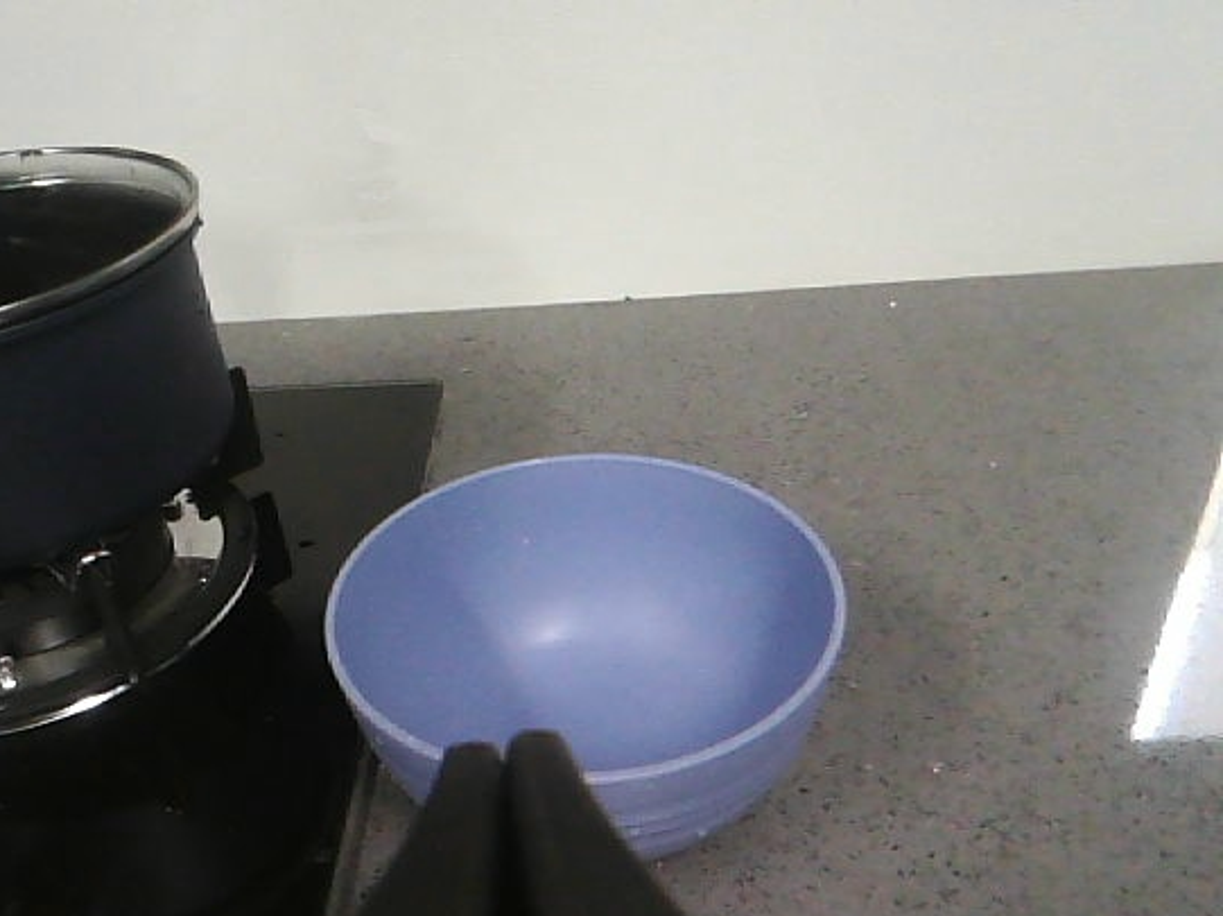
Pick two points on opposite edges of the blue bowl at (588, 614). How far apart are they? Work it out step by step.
Real size ≈ 14.7 cm
Edge pixels: (334, 582), (822, 697)
Size in pixels = √((822 - 334)² + (697 - 582)²) = 501 px
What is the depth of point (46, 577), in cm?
40.3
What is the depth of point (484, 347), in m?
0.630
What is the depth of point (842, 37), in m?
0.581
